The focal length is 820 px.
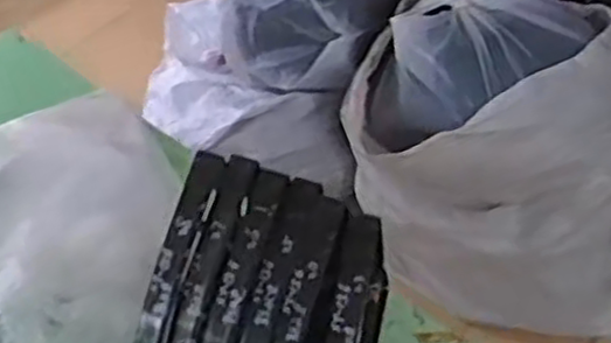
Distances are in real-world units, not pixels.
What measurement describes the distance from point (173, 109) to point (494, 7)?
891mm

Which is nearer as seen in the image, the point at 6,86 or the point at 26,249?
the point at 26,249

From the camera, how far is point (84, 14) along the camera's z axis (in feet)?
8.829

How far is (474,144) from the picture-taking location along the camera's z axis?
1.552 meters

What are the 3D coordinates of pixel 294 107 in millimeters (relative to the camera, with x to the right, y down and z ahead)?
(-25, -150, 1926)

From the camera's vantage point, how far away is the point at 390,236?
6.165 ft

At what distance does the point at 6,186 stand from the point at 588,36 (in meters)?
1.113

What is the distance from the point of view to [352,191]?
6.537 feet

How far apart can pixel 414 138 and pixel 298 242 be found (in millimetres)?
869

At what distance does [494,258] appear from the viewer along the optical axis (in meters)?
1.759

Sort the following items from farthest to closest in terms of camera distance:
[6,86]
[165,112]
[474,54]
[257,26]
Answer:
[165,112], [257,26], [474,54], [6,86]

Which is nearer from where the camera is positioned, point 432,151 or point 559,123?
point 559,123

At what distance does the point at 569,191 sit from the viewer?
1.538 m

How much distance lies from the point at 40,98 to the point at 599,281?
1.141 meters

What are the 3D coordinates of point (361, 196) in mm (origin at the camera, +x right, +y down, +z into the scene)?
(130, 58, 1891)

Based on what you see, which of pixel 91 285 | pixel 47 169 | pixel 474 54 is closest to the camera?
pixel 91 285

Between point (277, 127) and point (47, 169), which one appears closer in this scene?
point (47, 169)

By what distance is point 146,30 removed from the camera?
104.59 inches

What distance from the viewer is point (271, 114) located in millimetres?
1955

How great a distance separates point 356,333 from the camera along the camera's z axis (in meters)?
0.817

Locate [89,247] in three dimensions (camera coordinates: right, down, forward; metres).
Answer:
(-0.260, 0.092, 0.982)

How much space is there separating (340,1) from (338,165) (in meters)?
0.412

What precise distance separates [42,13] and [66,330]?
1951mm
